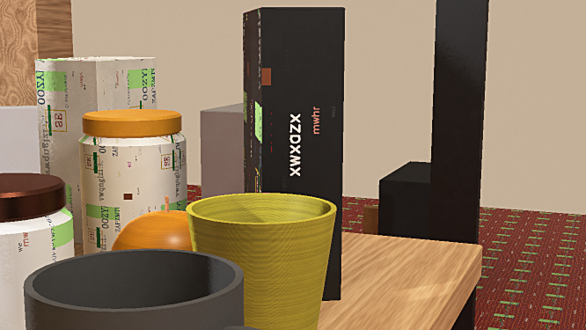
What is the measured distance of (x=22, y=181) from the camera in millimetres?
446

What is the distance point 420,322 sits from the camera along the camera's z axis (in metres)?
0.523

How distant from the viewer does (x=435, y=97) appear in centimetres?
246.4

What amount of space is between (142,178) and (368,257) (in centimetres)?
19.7

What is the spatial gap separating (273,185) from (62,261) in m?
0.236

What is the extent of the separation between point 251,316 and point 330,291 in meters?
0.139

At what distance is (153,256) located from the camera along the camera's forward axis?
343 mm

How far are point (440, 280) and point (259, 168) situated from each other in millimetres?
164

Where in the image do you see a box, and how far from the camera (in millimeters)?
(296,110), 541 millimeters

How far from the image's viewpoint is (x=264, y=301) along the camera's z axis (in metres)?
0.430

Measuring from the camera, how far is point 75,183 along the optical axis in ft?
2.312

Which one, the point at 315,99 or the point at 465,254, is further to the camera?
the point at 465,254

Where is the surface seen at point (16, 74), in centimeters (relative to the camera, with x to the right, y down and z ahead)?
(-63.5, -20.8, 189.7)

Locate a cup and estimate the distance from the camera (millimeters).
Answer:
(271, 260), 423 millimeters

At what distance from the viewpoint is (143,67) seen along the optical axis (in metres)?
0.746

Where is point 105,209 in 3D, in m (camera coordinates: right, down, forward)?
(-0.138, 0.033, 0.608)

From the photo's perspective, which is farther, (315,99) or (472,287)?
(472,287)

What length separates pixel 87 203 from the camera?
2.030 feet
